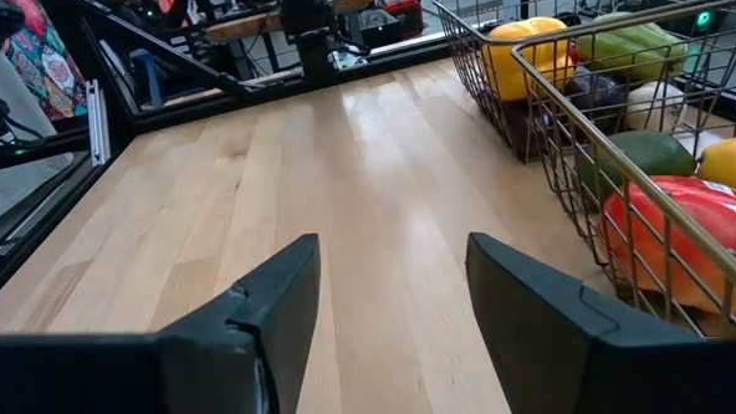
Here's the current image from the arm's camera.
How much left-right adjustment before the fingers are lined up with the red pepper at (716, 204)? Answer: 16.8cm to the right or so.
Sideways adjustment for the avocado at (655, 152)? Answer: 20.0cm to the right, approximately.
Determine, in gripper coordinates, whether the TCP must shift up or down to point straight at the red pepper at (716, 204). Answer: Move the gripper down.
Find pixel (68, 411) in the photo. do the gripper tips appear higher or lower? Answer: The gripper tips are higher in the photo.
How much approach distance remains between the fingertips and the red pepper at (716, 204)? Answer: Around 8.6cm to go.
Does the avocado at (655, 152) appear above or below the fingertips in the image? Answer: The avocado at (655, 152) appears above the fingertips in the image.
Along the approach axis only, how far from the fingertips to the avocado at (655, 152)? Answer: Around 17.5cm to go.
